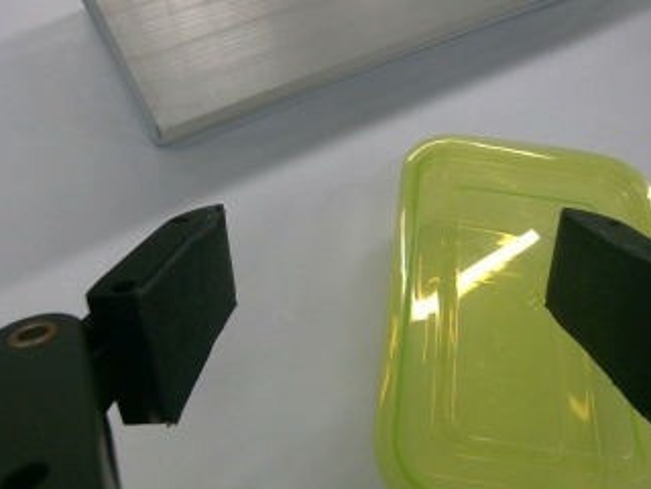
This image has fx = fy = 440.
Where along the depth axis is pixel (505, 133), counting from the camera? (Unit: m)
Maybe 0.265 metres.

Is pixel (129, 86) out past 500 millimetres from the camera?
Nope.

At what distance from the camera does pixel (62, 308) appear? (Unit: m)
0.216 metres from the camera.

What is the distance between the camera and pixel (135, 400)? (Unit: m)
It's 0.078 metres away.

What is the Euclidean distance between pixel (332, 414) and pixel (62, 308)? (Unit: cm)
13.6 centimetres

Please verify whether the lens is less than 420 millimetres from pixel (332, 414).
Yep.

